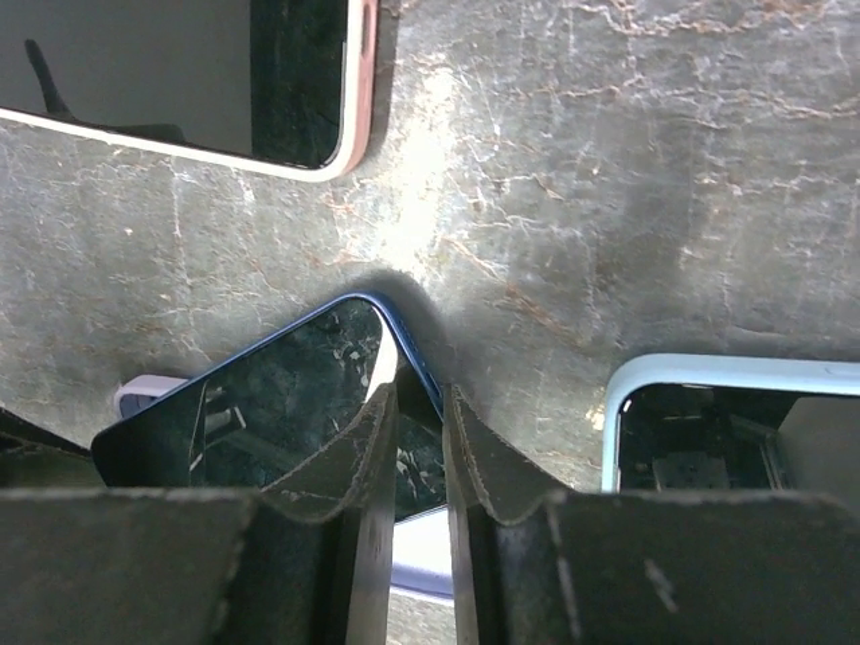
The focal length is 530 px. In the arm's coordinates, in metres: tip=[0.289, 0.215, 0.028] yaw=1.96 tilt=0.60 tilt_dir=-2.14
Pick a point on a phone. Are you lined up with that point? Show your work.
Phone: at (258, 86)
Where the gripper would land if lowered straight down: (427, 388)
Error right in the picture ~ -0.046 m
Error up in the picture ~ 0.081 m
Picture right, in the arm's axes = (cos(yaw), sin(yaw)) = (cos(1.96), sin(1.96)) = (-0.379, 0.925)
Picture up, in the arm's axes = (-sin(yaw), cos(yaw)) = (-0.925, -0.379)
Move = error right * picture right + error up * picture up = -0.046 * (-0.379, 0.925) + 0.081 * (-0.925, -0.379) = (-0.057, -0.073) m
New position = tip + move = (0.289, 0.215) + (-0.057, -0.073) = (0.232, 0.142) m
Length of the move = sqrt((-0.057)**2 + (-0.073)**2) = 0.093 m
Lined up (within 0.02 m)? 0.093 >= 0.02, so no
